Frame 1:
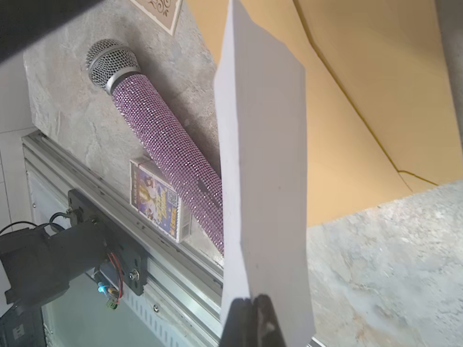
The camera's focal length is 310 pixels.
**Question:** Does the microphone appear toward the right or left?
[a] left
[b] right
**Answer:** a

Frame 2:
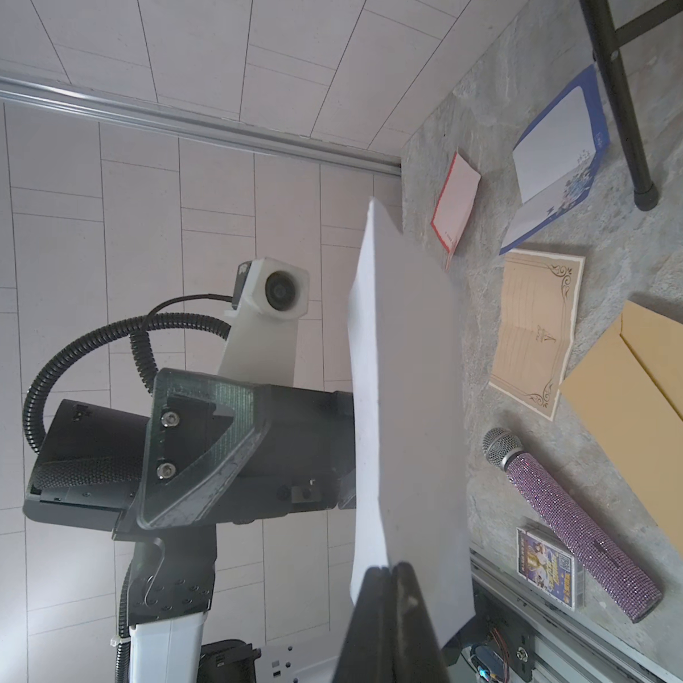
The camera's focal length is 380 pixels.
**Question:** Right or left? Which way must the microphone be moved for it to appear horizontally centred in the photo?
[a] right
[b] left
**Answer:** b

